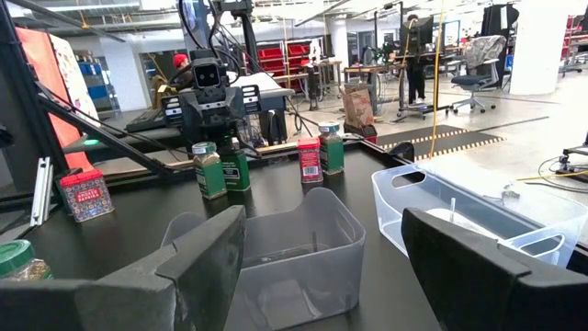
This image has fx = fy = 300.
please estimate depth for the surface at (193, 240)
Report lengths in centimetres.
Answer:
8 centimetres
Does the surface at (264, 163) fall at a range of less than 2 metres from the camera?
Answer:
Yes
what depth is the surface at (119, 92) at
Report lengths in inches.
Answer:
157 inches
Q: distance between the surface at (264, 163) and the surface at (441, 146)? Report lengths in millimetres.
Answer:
2866 millimetres
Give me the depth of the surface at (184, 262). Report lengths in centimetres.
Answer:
7 centimetres
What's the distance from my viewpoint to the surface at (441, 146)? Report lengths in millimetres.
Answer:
3153 millimetres
